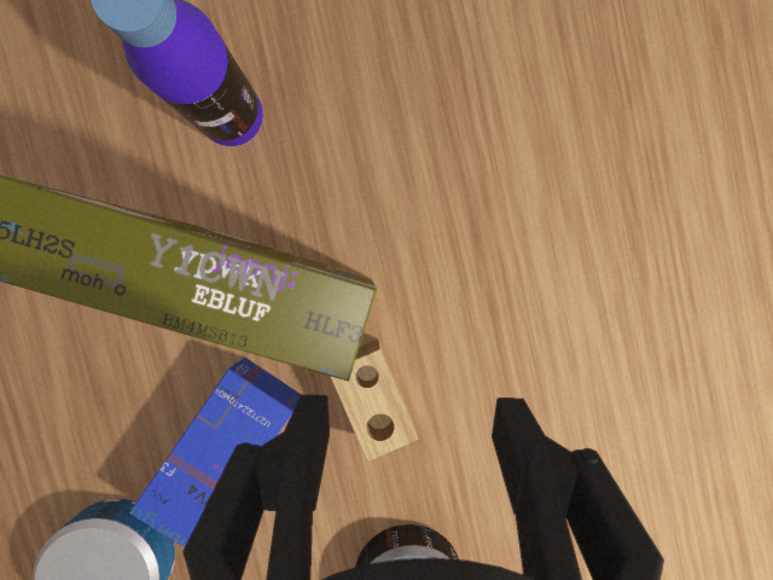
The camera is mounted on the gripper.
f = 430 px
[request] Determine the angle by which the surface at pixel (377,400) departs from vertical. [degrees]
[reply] 90
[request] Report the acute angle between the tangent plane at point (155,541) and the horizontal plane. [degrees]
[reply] 89
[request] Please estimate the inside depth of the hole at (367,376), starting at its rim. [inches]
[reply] 0.8
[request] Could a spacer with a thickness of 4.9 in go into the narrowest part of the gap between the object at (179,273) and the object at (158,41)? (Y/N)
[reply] N.
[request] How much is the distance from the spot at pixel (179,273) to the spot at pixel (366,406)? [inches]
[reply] 7.0
